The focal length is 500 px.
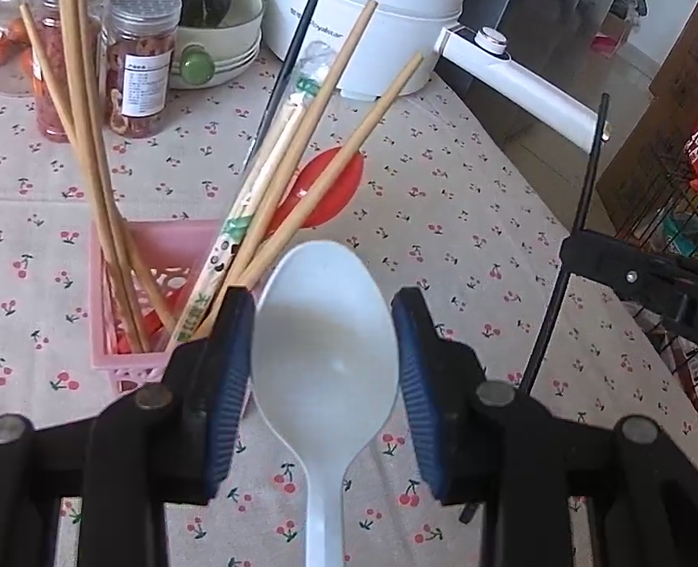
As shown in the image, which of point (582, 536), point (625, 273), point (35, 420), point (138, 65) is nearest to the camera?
point (625, 273)

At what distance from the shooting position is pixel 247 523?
24.4 centimetres

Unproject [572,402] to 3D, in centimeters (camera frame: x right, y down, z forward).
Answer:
(17.2, 10.0, 35.3)

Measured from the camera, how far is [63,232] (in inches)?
12.08

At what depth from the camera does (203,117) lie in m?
0.425

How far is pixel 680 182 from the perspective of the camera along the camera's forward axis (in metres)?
0.454

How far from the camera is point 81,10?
141 mm

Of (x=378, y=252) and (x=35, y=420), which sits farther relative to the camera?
(x=378, y=252)

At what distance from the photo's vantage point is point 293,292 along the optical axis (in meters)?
0.128

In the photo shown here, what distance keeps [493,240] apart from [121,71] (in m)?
0.355

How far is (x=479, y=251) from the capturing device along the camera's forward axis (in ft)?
1.417

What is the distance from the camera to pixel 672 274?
0.167 metres

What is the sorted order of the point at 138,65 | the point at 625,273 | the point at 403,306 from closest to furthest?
1. the point at 403,306
2. the point at 625,273
3. the point at 138,65

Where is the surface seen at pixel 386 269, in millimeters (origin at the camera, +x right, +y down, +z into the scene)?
(29, -11, 389)

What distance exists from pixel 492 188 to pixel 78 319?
405mm

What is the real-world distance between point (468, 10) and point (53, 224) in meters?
0.601

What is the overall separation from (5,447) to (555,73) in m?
1.255

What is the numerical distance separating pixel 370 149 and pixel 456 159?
0.330ft

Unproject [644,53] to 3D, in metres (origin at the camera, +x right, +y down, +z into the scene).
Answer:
(1.713, -1.195, 2.221)

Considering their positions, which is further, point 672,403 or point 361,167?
point 672,403

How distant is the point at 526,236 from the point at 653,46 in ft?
8.519

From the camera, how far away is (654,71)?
2.230 m

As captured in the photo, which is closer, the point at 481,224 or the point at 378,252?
the point at 378,252
